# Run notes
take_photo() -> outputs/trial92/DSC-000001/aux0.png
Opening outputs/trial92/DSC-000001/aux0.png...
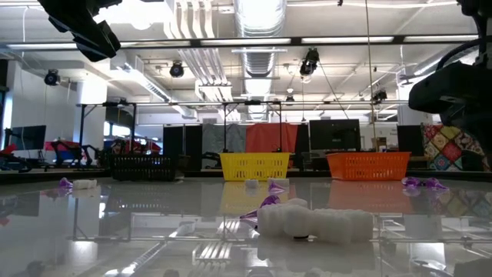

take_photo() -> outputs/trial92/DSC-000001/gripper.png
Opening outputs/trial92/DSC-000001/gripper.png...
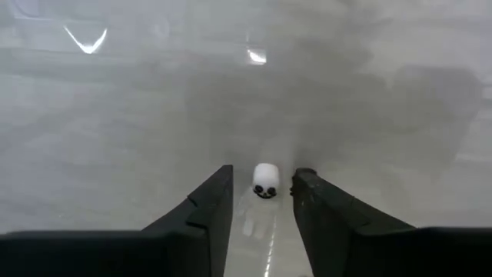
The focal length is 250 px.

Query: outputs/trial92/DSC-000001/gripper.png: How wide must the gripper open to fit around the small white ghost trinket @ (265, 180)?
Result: around 1.1 centimetres
